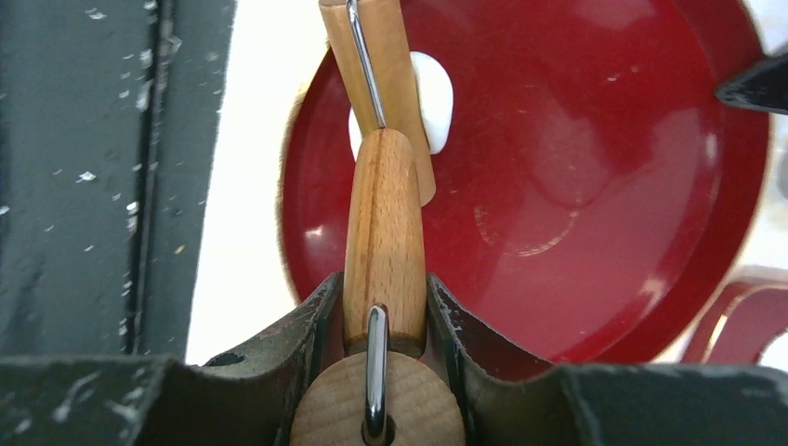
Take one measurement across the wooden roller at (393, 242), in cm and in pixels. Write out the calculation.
Real size ≈ 2.6 cm
Edges: (348, 242), (423, 242)
Size in the image = 423 - 348 = 75 px
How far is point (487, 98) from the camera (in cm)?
22.8
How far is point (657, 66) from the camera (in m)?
0.240
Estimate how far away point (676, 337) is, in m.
0.287
